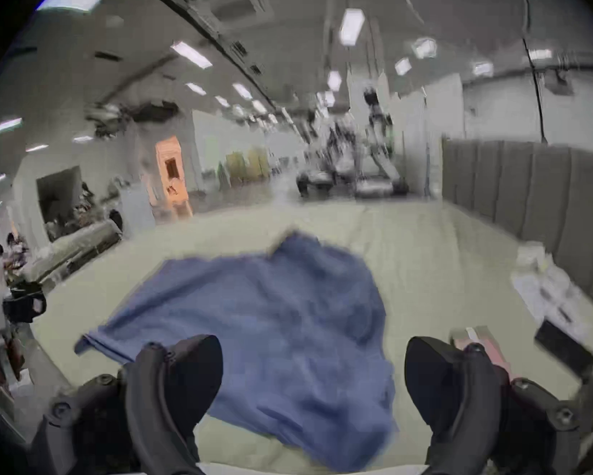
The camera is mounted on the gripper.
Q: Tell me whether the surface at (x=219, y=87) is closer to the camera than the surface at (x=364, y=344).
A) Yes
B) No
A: B
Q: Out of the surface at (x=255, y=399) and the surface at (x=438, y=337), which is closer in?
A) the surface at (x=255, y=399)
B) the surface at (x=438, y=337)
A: A
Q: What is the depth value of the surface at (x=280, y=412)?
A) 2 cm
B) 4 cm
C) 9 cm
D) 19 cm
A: D
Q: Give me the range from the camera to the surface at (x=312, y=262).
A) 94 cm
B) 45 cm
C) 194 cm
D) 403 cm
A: B
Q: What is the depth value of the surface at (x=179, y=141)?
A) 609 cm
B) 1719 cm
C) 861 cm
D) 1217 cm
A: A
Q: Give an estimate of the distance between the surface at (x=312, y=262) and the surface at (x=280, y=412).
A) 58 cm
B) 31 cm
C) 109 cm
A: B
